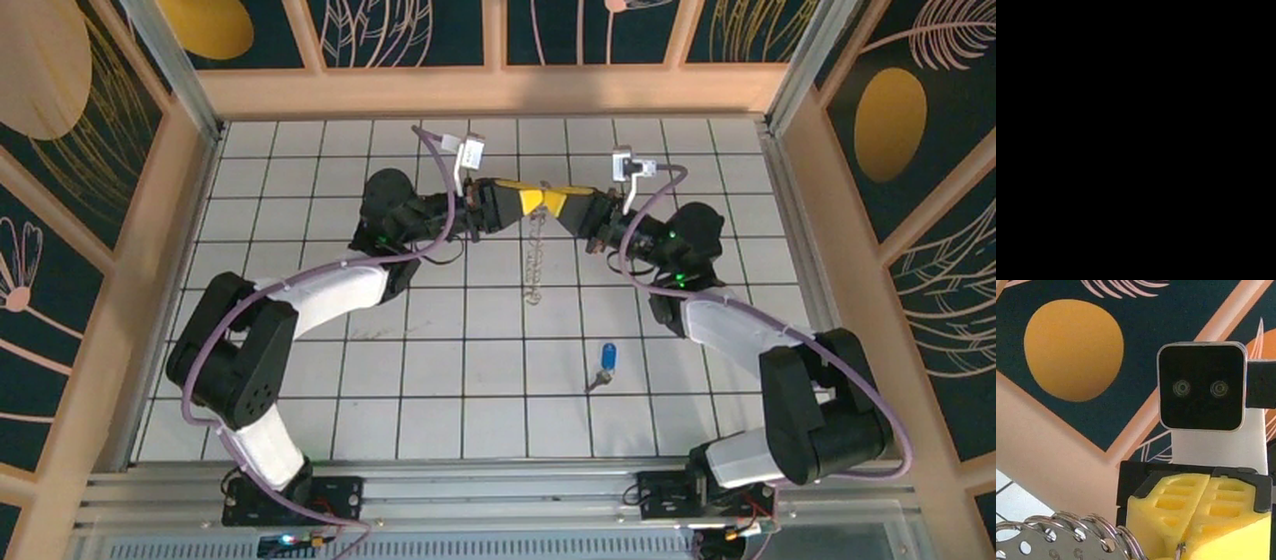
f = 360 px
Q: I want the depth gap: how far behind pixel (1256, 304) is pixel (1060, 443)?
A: Roughly 0.090m
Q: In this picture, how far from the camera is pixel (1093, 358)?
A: Roughly 0.654m
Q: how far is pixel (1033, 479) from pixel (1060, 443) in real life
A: Roughly 0.092m
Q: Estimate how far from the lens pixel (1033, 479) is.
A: Roughly 0.707m
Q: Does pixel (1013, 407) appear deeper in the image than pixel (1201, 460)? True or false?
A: True
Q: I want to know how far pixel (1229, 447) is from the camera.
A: Roughly 0.181m
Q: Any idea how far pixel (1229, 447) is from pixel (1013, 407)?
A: Roughly 0.577m
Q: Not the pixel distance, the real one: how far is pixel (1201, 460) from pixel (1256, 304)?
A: Roughly 0.497m
